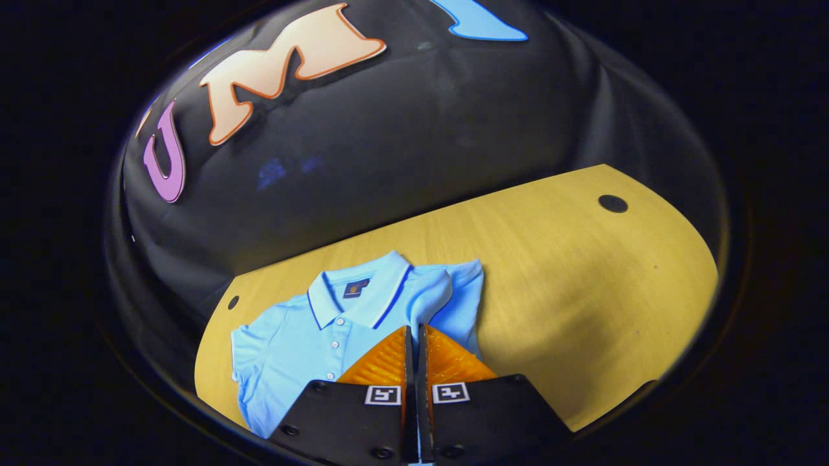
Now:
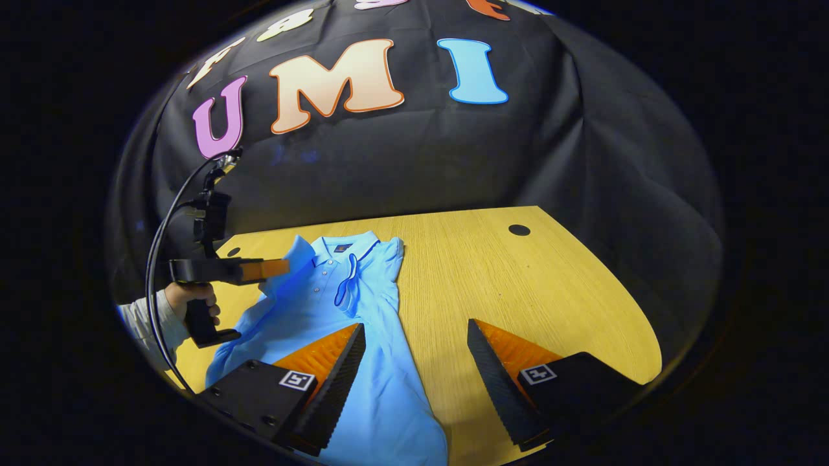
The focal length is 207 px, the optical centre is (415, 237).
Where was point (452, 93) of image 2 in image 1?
[453, 30]
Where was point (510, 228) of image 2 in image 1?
[601, 202]
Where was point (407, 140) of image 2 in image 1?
[410, 94]
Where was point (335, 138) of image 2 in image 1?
[298, 122]
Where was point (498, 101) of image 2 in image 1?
[518, 39]
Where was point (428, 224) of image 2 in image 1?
[482, 220]
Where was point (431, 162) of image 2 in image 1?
[458, 120]
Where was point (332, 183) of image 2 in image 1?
[316, 188]
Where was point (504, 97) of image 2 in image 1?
[522, 35]
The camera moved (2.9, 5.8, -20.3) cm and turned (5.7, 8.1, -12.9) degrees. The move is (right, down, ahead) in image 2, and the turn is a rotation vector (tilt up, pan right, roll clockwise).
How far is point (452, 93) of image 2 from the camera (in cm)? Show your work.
Match in image 1: (453, 30)
Lens distortion: too large to triangulate
Depth ≈ 39.9 cm
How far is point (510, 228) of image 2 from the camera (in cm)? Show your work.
Match in image 1: (601, 202)
Lens distortion: too large to triangulate
Depth ≈ 48.1 cm
